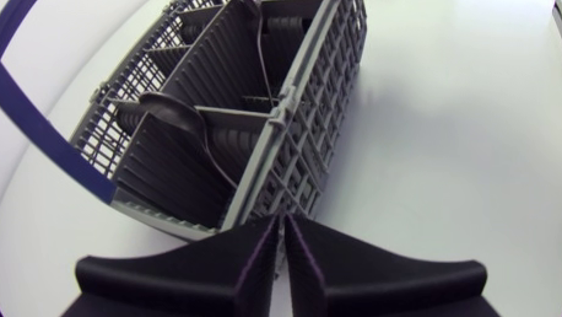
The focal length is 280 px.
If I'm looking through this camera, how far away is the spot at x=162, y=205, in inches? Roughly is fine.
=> 7 inches
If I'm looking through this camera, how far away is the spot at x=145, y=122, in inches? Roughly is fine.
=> 7 inches
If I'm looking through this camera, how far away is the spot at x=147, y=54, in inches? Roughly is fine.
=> 8 inches
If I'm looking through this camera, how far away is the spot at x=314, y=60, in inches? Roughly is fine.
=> 6 inches
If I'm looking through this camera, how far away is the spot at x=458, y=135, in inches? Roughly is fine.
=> 8 inches
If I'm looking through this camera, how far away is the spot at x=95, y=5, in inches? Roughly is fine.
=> 19 inches
